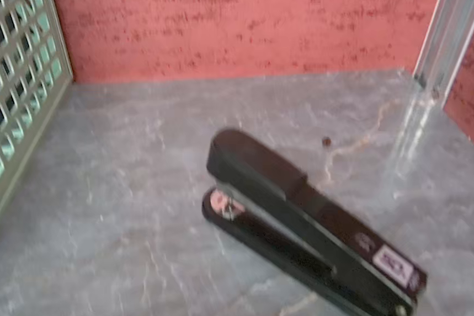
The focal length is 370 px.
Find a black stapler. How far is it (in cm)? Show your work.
Pixel: (311, 239)
Endpoints: (207, 163), (416, 304)
Size in pixels = sqrt((416 - 207)^2 + (304 - 163)^2) = 252 px
Real size: about 14.1 cm
Distance from the camera = focal length * real size / size in pixels = 370 * 14.1 / 252 = 20.7 cm
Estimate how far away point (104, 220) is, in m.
0.272
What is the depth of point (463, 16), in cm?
41.0
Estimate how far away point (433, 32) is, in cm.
43.7
